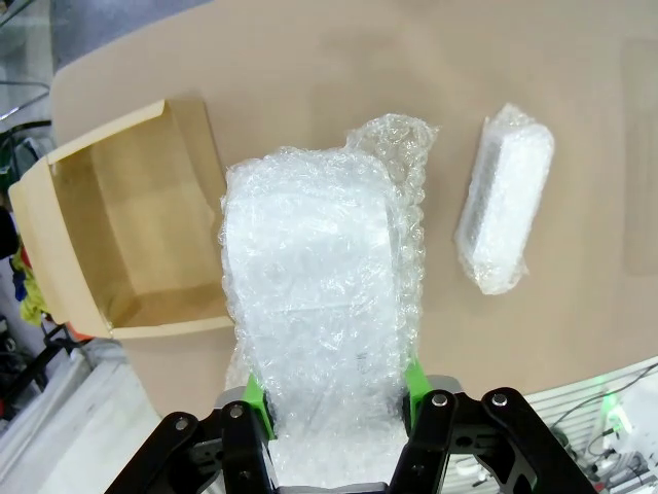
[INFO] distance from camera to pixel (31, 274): 124.8 cm
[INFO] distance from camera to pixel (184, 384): 54.6 cm
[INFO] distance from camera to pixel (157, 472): 7.6 cm
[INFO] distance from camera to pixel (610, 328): 45.4 cm
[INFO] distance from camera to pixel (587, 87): 34.4 cm
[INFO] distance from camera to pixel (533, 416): 9.0 cm
